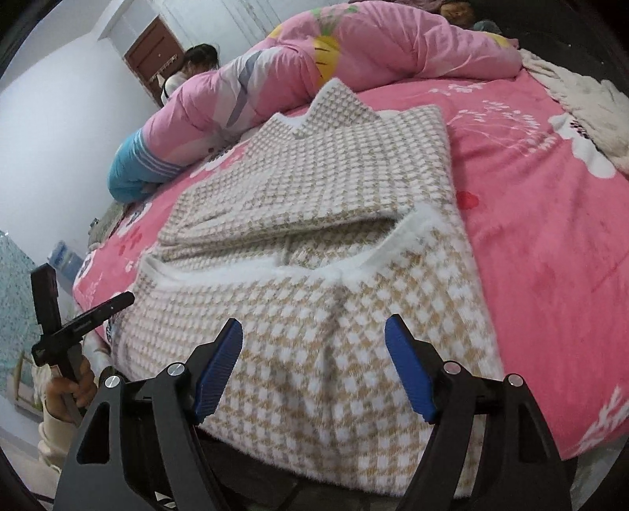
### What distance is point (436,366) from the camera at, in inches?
about 2.9 in

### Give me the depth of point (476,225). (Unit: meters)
about 0.168 m

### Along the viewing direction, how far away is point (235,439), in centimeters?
about 12.5 cm

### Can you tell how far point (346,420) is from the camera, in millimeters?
about 108 mm

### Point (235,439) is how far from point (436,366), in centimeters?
about 13.8 cm

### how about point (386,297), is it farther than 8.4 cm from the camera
yes

